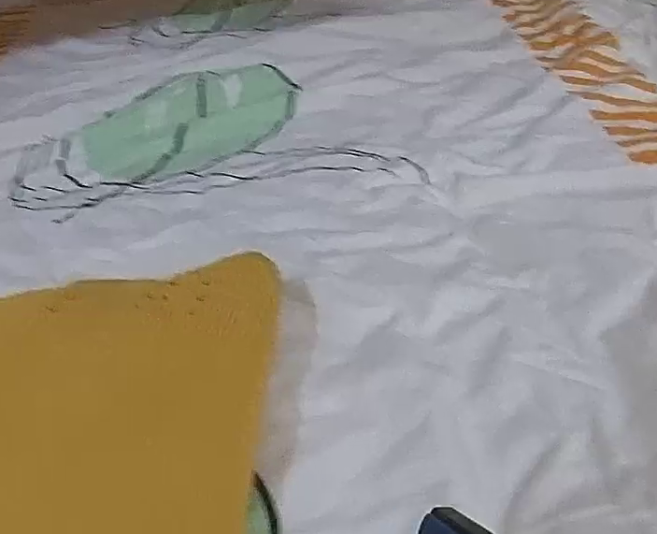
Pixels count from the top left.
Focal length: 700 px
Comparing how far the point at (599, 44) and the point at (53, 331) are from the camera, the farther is the point at (599, 44).
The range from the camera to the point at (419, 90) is 61.0 centimeters.
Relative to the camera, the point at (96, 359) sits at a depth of 29.6 centimeters.
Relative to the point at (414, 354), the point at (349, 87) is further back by 33.6 centimeters.
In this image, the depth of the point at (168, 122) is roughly 63.8 centimeters.
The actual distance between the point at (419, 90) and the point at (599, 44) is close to 22.3 centimeters.
